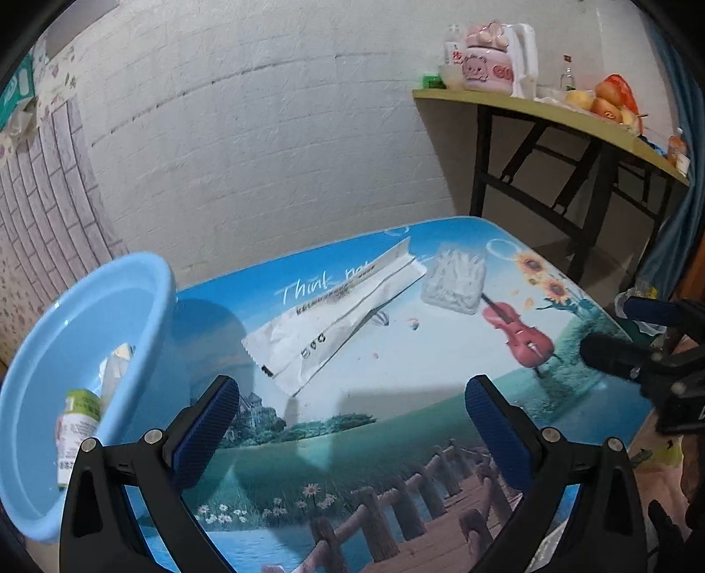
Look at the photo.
Query: How much distance separates the camera from pixel 141,428? (in cm) Leave out the unit.
Result: 8.7
Query: Depth comparison between pixel 276,180 and pixel 223,387: which is farther?
Result: pixel 276,180
Query: Given pixel 429,136 and pixel 275,264, return the one closer to the camera.
Result: pixel 275,264
Query: Compare the depth of pixel 323,478 and pixel 576,240; which is closer to the camera?
Result: pixel 323,478
